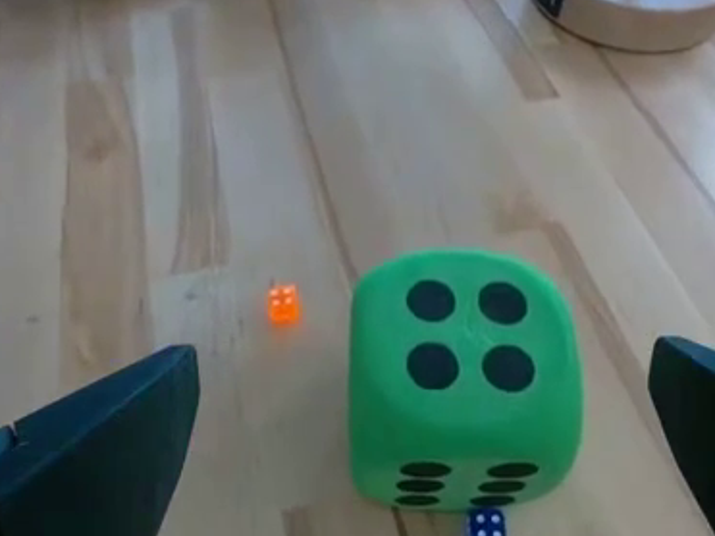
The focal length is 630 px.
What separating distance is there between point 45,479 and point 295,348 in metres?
0.232

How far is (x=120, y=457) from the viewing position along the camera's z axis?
8.1cm

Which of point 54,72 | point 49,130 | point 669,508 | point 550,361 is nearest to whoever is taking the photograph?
point 550,361

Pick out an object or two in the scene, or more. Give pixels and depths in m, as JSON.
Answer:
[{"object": "die", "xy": [463, 400], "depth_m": 0.198}]

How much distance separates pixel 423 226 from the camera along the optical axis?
0.341m

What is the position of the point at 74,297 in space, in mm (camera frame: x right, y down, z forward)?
(-141, 15, 316)

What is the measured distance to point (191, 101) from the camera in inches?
15.77

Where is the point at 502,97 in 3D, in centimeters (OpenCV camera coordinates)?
(9.4, -11.1, 40.3)

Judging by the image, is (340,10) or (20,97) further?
(340,10)

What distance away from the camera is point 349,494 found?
0.259 m

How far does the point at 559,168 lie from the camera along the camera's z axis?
0.366 metres

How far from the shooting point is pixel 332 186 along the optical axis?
358 millimetres

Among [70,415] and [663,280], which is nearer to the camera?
[70,415]

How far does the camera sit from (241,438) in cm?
27.3

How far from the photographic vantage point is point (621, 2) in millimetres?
410

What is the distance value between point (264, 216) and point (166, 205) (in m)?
0.055

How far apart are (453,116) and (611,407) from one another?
0.202 meters

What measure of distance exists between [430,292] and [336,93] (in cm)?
22.2
